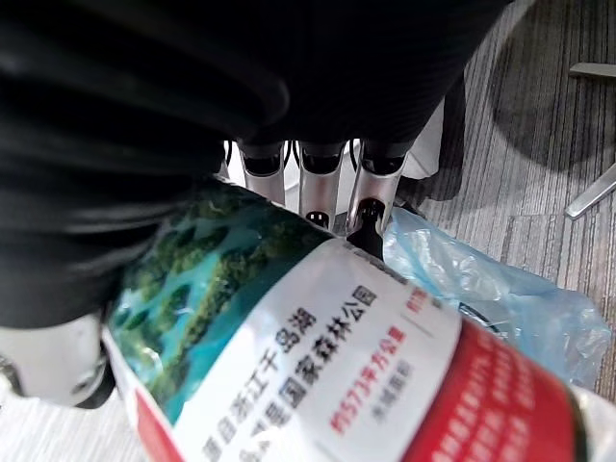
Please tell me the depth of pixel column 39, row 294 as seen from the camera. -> 6 centimetres
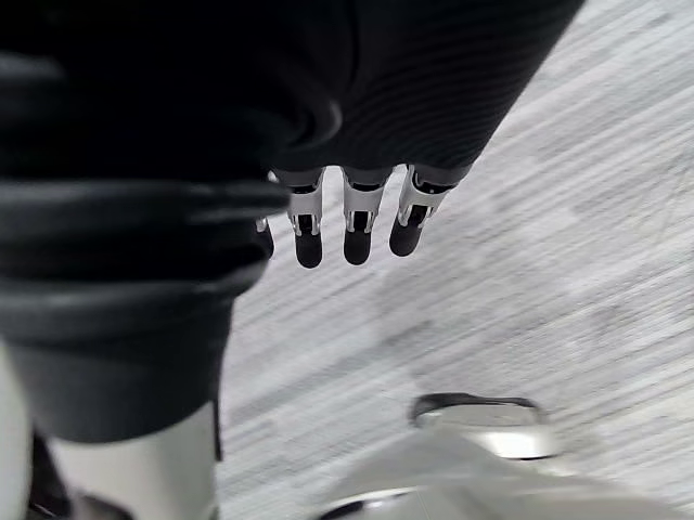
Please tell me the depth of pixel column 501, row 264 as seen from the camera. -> 52 centimetres
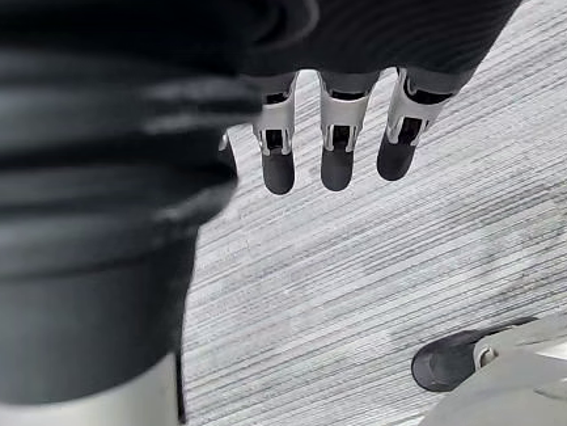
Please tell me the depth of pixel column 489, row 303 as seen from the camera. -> 51 centimetres
